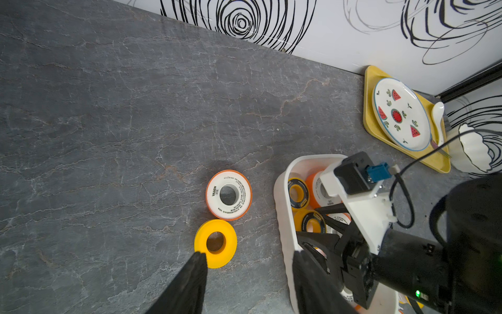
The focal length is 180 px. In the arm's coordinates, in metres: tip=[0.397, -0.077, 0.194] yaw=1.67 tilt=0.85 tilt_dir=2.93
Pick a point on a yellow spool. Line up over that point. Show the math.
Yellow spool: at (216, 243)
Where the gripper would land: (210, 237)
Gap right in the picture ~ 0.011 m
Gap up in the picture ~ -0.009 m
Picture right, in the arm's axes = (cos(yaw), sin(yaw)) = (cos(1.67), sin(1.67)) = (-0.099, 0.995)
Picture up, in the arm's axes = (-sin(yaw), cos(yaw)) = (-0.995, -0.099)
Move = gap right * picture right + gap up * picture up = 0.011 * (-0.099, 0.995) + (-0.009) * (-0.995, -0.099) = (0.008, 0.012) m
Target = tip + move = (0.397, -0.077) + (0.008, 0.012) = (0.405, -0.065) m
Distance to move = sqrt(0.008**2 + 0.012**2) = 0.014 m
Lined up before moving (within 0.02 m)? 0.014 < 0.02, so yes
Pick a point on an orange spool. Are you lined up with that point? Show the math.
Orange spool: at (228, 194)
Where the gripper would land: (210, 237)
Gap right in the picture ~ 0.028 m
Gap up in the picture ~ 0.060 m
Picture right, in the arm's axes = (cos(yaw), sin(yaw)) = (cos(1.67), sin(1.67)) = (-0.099, 0.995)
Picture up, in the arm's axes = (-sin(yaw), cos(yaw)) = (-0.995, -0.099)
Move = gap right * picture right + gap up * picture up = 0.028 * (-0.099, 0.995) + 0.060 * (-0.995, -0.099) = (-0.062, 0.022) m
Target = tip + move = (0.397, -0.077) + (-0.062, 0.022) = (0.335, -0.055) m
Distance to move = sqrt((-0.062)**2 + 0.022**2) = 0.066 m
Lined up (within 0.02 m)? 0.066 >= 0.02, so no
